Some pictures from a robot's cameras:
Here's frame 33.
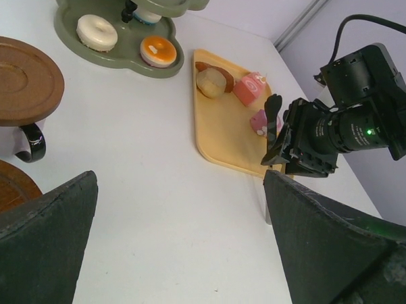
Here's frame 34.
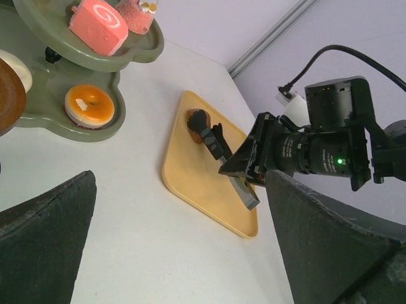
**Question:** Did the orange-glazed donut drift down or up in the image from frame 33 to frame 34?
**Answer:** Down.

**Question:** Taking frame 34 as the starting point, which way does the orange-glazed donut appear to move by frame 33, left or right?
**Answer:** Right.

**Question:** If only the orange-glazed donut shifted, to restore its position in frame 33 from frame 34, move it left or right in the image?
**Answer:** Right.

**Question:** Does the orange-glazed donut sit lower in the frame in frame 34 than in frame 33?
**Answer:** Yes.

